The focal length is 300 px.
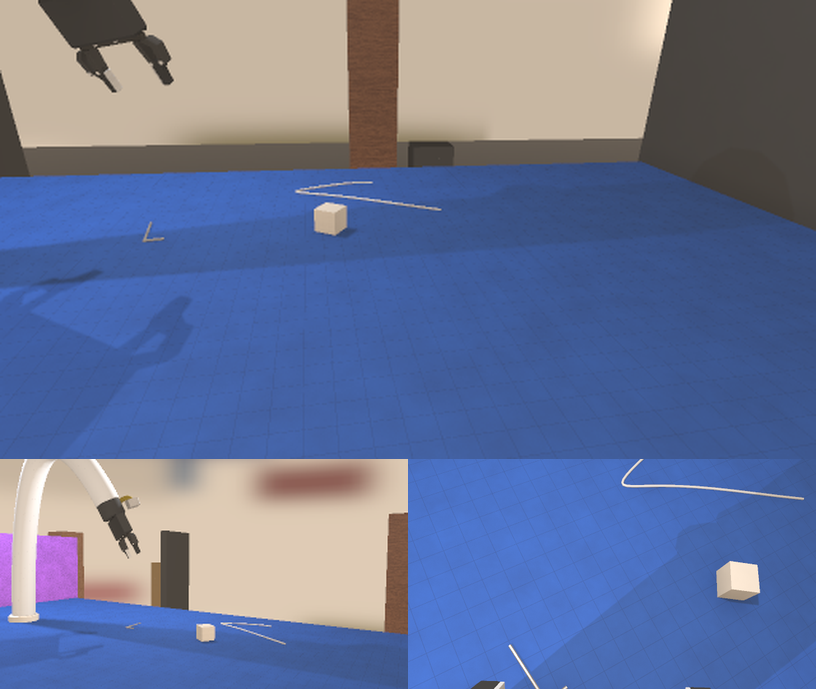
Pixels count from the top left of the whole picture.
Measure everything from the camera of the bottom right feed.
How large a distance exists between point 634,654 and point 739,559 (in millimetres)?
202

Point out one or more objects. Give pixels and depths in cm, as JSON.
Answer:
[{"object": "block", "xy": [738, 581], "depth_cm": 36.8}, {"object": "hex key", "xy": [528, 673], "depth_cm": 33.1}]

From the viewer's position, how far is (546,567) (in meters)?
0.378

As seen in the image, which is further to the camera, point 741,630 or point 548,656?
point 741,630

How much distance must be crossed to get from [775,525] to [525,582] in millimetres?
369

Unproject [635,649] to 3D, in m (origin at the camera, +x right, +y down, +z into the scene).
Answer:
(0.028, 0.090, 0.360)

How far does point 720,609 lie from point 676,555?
0.298 ft

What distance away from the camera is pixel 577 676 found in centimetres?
34.0

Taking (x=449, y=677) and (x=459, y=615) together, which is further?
(x=459, y=615)

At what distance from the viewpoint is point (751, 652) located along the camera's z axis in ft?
1.243

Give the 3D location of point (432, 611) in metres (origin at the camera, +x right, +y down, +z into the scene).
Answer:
(-0.202, 0.042, 0.342)

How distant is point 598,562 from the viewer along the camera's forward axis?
1.280 ft

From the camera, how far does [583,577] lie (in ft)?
1.248

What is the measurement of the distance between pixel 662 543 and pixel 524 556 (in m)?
0.183

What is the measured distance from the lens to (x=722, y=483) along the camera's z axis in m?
0.463

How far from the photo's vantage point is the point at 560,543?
1.284 ft

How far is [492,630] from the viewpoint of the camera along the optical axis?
0.344 metres

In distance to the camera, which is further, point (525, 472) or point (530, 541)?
point (525, 472)
